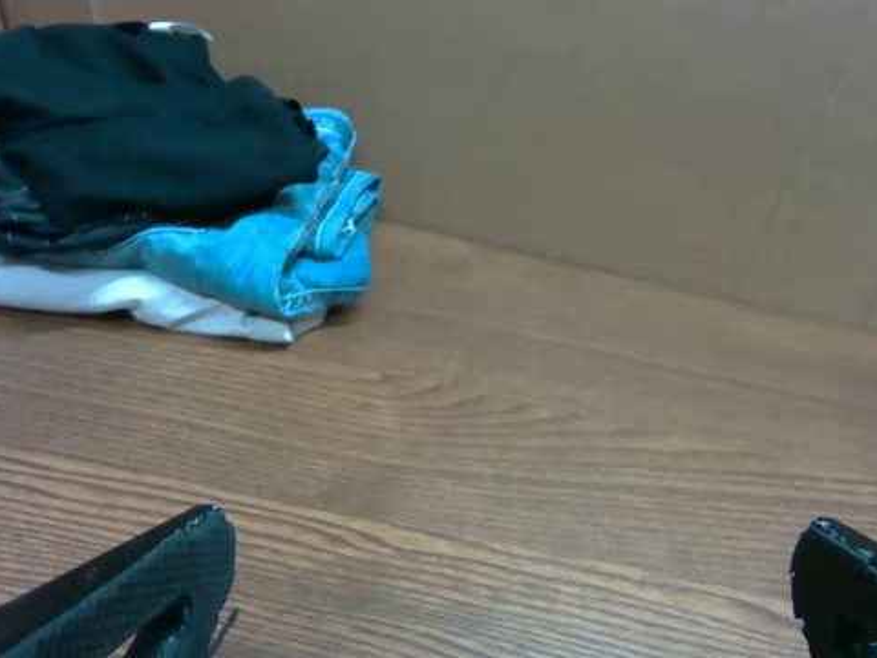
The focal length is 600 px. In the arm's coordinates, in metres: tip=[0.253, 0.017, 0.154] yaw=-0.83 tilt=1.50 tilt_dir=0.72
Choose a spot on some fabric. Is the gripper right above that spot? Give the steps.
Fabric: at (145, 145)
Spot straight below the gripper: below the picture
Gap right in the picture ~ -0.215 m
Gap up in the picture ~ 0.291 m
Picture right, in the arm's axes = (cos(yaw), sin(yaw)) = (cos(-0.83), sin(-0.83)) = (0.675, -0.738)
Picture up, in the arm's axes = (-sin(yaw), cos(yaw)) = (0.738, 0.675)
Move = gap right * picture right + gap up * picture up = -0.215 * (0.675, -0.738) + 0.291 * (0.738, 0.675) = (0.070, 0.355) m
Goal = tip + move = (0.253, 0.017) + (0.070, 0.355) = (0.323, 0.372) m
Length of the move = sqrt(0.070**2 + 0.355**2) = 0.362 m
Lined up (within 0.02 m)? 0.362 >= 0.02, so no
